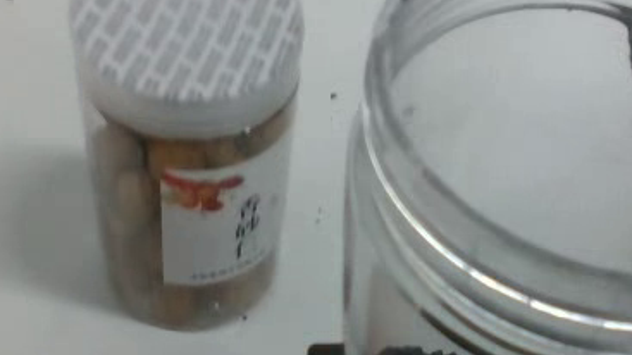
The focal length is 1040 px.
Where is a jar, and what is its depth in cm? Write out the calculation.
Pixel: (186, 26)
Opposite edges: (86, 133), (290, 133)
Size in the image = 290 - 86 = 204 px
Real size: about 5.8 cm
Depth = focal length * real size / size in the image = 1040 * 5.8 / 204 = 29.6 cm
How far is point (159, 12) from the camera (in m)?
0.29
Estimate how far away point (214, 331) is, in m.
0.37
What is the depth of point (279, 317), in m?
0.38
